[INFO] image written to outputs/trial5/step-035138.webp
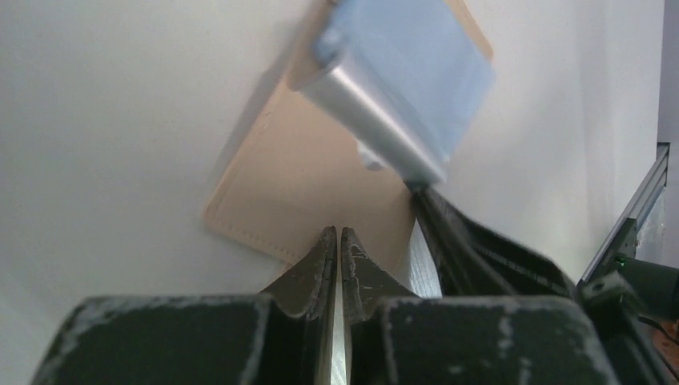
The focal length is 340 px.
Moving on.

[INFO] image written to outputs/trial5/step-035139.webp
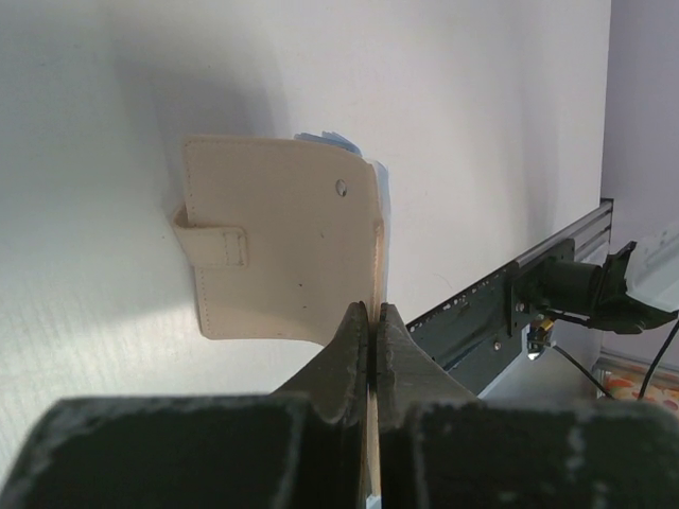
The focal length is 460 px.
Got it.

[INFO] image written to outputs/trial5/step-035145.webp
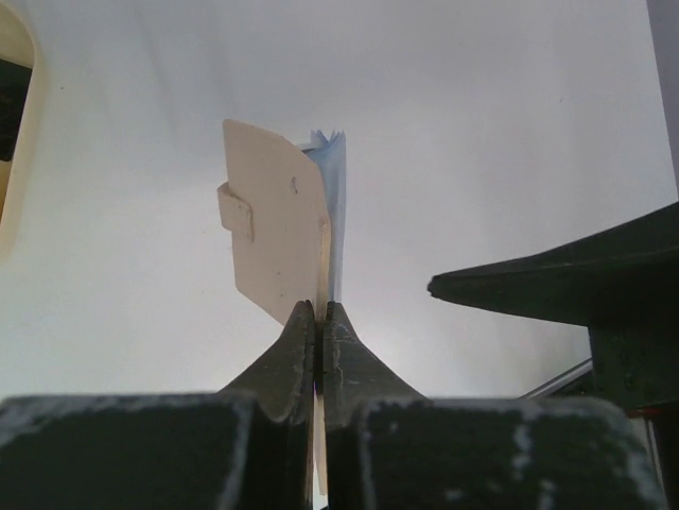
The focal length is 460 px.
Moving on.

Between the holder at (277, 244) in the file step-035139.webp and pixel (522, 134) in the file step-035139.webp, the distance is 15 inches.
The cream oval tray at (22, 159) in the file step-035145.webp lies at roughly 12 inches from the camera.
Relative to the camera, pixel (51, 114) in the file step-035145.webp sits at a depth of 13 inches.
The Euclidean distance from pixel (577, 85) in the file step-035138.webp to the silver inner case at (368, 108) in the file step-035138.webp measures 11 inches.
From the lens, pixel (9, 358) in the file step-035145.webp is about 13 inches away.
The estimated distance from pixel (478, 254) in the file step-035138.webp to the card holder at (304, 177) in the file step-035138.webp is 4 inches.
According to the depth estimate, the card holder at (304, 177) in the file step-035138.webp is 6 inches from the camera.
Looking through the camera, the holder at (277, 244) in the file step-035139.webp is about 8 inches away.
